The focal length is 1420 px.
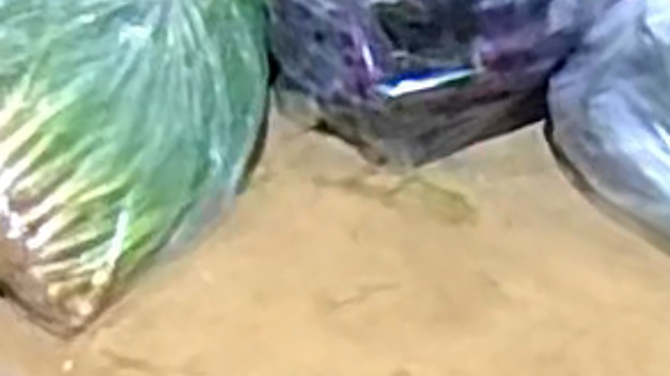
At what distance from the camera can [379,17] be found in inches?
54.41

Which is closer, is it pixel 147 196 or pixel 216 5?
pixel 147 196

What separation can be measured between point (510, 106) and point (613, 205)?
17.7 cm

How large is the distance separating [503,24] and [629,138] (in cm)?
18.2

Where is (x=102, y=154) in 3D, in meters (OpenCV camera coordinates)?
(-0.210, -0.030, 1.308)

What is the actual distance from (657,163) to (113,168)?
1.658 ft

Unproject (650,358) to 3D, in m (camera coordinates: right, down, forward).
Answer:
(0.278, 0.151, 1.235)

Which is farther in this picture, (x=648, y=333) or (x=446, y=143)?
(x=446, y=143)

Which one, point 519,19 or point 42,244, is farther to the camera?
point 519,19

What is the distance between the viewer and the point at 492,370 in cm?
123.4

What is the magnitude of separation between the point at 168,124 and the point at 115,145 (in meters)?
0.062

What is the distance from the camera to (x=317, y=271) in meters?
1.330

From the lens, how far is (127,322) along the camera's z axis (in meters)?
1.260

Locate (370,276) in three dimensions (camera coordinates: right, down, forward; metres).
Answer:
(0.033, 0.083, 1.332)

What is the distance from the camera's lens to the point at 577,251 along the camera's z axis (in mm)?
1368

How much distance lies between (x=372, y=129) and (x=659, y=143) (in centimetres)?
29.4

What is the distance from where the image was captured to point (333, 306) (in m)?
1.299

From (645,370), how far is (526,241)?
0.205m

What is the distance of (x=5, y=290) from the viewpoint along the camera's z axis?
1258mm

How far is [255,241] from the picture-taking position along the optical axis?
4.453ft

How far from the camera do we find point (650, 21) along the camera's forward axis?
133.7 cm
